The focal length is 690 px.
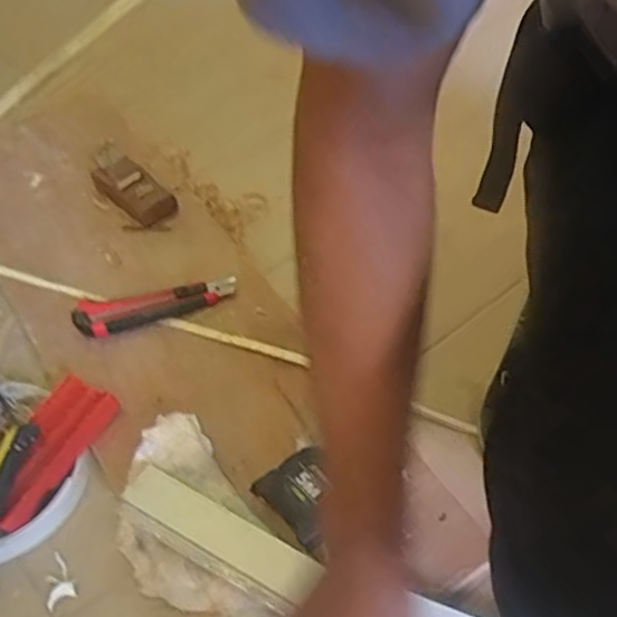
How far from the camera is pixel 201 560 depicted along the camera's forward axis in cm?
51.7

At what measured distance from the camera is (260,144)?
1.00 metres

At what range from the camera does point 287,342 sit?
0.67m

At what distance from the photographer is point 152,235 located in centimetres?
80.6

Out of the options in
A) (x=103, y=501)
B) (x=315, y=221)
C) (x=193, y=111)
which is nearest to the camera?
(x=315, y=221)

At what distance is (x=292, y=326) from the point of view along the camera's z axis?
68.2cm

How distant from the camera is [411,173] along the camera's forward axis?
37.3 centimetres

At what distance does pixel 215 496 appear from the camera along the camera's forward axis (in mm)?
547

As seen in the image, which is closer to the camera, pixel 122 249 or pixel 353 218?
pixel 353 218

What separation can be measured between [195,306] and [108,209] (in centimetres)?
19.4

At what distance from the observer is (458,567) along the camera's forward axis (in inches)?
20.04

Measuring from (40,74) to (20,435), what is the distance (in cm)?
67.1

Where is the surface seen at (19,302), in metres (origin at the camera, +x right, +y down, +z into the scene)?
(-0.297, -0.002, 0.765)

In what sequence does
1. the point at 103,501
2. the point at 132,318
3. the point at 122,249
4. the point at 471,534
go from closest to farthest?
the point at 471,534
the point at 103,501
the point at 132,318
the point at 122,249

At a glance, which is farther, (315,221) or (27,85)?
(27,85)

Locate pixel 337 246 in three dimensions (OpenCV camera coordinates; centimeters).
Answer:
(1.6, -3.2, 37.1)

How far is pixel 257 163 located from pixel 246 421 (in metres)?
0.48

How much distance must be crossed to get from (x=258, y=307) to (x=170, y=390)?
0.12 m

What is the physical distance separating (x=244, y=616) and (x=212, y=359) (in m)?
0.26

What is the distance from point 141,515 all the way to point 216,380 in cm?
15.3

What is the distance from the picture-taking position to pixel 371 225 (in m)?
0.37

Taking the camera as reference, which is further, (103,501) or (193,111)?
(193,111)

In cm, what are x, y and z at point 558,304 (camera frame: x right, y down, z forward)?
(12.2, -0.2, 32.7)
